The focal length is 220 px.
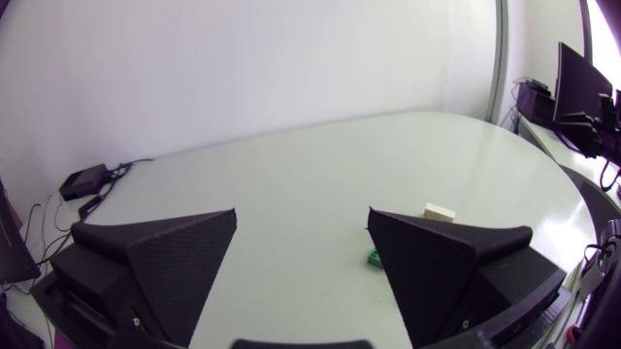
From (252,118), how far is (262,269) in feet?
1.626

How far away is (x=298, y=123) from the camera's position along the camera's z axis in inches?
29.58

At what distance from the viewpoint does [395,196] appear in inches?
17.09

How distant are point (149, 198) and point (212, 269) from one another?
537mm

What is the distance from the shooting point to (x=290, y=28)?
1.904ft

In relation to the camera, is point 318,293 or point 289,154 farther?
point 289,154

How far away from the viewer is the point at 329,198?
1.482 ft

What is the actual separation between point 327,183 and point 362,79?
0.441m

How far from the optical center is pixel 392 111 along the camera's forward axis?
831 millimetres

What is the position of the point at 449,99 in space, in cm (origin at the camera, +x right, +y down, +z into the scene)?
(74.6, -29.1, 88.9)

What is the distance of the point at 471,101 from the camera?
3.079 ft

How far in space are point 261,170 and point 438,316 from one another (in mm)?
532

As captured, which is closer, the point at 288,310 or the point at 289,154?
the point at 288,310

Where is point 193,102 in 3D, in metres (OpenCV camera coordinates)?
(-0.330, -0.172, 0.613)

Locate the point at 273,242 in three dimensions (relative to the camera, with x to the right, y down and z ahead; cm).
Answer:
(-4.7, 14.8, 36.2)

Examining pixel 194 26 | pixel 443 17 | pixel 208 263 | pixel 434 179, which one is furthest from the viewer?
pixel 443 17

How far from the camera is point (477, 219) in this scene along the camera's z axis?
1.098 ft

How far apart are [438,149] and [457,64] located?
0.595 m

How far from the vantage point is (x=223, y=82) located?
0.612 meters

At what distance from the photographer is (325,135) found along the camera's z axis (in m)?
0.701

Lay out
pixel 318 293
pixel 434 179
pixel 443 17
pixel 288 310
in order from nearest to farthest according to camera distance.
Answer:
pixel 288 310 → pixel 318 293 → pixel 434 179 → pixel 443 17

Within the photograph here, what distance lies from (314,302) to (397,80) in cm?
80.0

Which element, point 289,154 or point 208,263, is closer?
point 208,263
